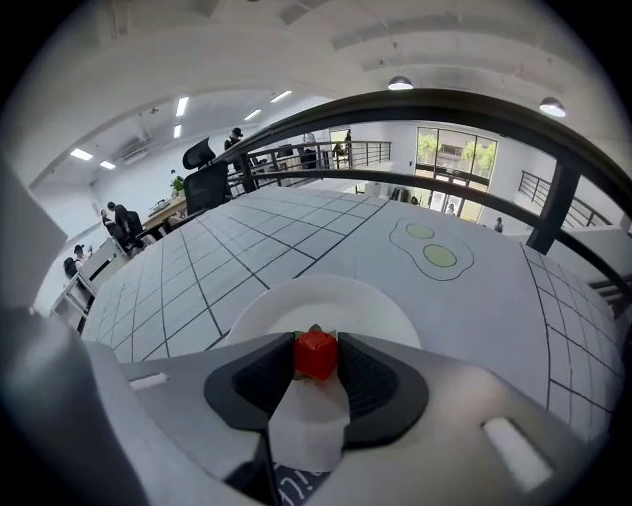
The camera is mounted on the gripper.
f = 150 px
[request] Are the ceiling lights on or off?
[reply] Several of the ceiling lights are on.
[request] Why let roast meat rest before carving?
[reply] Resting helps the meat keep its juices when it is cut.
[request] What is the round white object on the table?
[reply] It is a plate.
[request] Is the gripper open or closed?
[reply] The gripper is closed around an object.
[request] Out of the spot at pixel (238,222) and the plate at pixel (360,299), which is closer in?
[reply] The plate at pixel (360,299).
